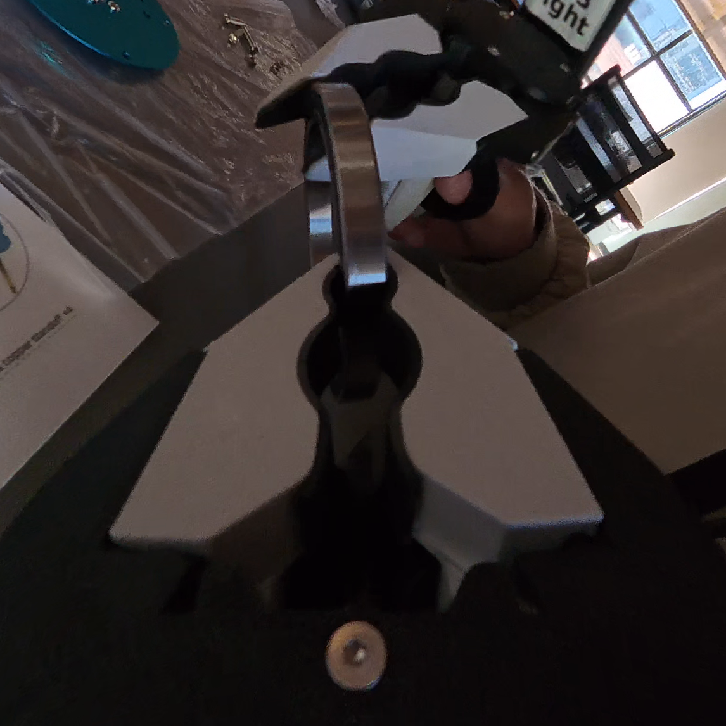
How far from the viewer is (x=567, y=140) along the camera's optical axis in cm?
213.7

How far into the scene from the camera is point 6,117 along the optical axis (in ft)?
0.550

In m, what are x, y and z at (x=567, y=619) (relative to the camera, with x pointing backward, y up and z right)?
(-0.060, -0.027, 0.023)

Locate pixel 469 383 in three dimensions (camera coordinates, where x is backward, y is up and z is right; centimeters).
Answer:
(-8.9, -0.2, 1.9)

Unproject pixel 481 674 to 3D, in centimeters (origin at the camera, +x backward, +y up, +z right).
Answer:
(-5.3, -2.9, 1.1)

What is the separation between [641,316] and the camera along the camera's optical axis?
0.262 meters

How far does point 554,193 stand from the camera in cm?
228.2

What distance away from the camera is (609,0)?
0.194m

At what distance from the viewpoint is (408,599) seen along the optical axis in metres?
0.204

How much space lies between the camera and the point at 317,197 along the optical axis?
0.573ft

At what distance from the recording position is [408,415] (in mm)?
83

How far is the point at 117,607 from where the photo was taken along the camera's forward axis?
61 millimetres

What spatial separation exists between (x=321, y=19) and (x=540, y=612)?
49.7 cm
